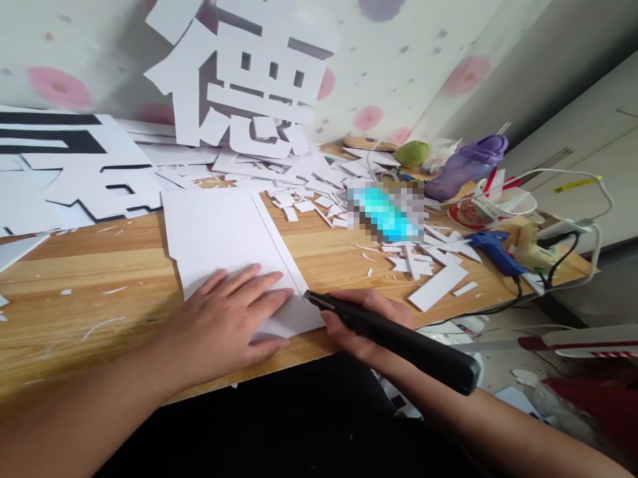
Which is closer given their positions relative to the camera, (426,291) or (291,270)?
(291,270)

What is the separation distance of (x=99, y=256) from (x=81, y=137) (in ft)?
0.921

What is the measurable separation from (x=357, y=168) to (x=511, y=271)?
15.40 inches

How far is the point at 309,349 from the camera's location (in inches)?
9.52

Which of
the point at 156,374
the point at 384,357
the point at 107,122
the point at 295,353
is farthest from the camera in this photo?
the point at 107,122

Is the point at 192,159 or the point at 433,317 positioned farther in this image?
the point at 192,159

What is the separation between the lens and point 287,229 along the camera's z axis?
0.349 m

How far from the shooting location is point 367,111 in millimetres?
559

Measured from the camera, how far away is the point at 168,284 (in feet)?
0.823

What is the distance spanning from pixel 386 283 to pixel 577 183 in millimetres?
379

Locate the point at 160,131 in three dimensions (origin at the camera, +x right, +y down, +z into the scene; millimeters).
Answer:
(-300, -270, 396)

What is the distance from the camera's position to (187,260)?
0.268m

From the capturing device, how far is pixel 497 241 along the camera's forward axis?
16.64 inches

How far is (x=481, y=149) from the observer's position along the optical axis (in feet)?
1.340

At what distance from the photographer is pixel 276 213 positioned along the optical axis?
36.8 cm

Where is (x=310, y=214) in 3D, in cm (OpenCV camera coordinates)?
(-1.6, -5.7, 38.7)

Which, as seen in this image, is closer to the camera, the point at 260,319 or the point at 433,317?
the point at 260,319

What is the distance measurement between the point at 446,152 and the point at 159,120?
26.01 inches

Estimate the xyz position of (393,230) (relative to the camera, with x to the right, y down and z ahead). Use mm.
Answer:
(120, -20, 374)

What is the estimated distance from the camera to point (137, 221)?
0.299 metres

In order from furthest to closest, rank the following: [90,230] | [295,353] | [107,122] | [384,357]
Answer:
[107,122] → [90,230] → [295,353] → [384,357]

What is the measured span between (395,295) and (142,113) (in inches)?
23.79

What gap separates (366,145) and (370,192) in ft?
0.888
